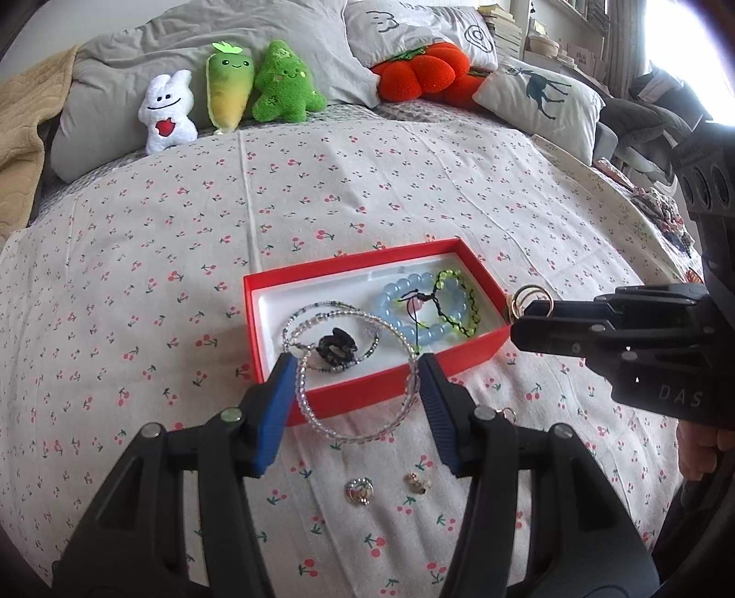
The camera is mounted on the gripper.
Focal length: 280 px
In this photo, of the point at x=308, y=479 and the point at x=573, y=228, the one closer to the camera is the point at x=308, y=479.
In this photo, of the point at x=179, y=162 and the point at x=566, y=313, the one closer to the camera is the point at x=566, y=313.
In this photo, of the point at x=267, y=227 and the point at x=321, y=78, the one closer to the camera is the point at x=267, y=227.
